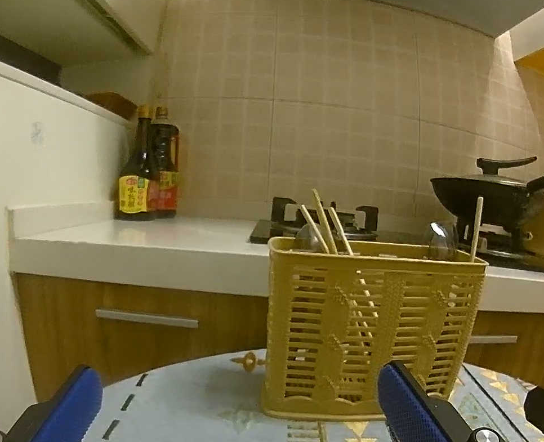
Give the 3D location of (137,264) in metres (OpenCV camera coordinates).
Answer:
(-0.160, 0.050, 0.391)

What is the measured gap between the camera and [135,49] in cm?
86.9

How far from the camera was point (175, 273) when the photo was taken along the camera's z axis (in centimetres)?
39.1

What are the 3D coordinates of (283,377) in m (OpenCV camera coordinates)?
(0.011, 0.123, 0.255)

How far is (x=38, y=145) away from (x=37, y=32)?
47.4 centimetres

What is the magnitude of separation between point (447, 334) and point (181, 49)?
1008 mm

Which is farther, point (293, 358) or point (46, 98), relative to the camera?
point (46, 98)

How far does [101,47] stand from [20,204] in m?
0.64

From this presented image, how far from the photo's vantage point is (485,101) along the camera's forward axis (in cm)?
94.9

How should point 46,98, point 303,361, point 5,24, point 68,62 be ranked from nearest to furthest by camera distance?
point 303,361, point 46,98, point 5,24, point 68,62

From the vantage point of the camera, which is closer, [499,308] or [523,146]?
[499,308]

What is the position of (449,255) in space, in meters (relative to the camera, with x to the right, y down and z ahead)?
(0.162, 0.027, 0.286)

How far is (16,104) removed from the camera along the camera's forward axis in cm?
38.1

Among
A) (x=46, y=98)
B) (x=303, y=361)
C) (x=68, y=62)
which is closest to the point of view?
(x=303, y=361)

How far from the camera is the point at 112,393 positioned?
26.2 cm

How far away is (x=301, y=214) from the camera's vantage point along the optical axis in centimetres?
70.6

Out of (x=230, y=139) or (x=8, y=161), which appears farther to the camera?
(x=230, y=139)

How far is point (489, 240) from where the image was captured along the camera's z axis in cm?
67.0

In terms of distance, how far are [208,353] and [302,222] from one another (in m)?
0.35

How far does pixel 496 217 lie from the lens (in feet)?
2.13

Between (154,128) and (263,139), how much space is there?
0.993 feet

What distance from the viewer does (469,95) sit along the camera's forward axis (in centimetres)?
94.8

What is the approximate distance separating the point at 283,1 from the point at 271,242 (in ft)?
3.14
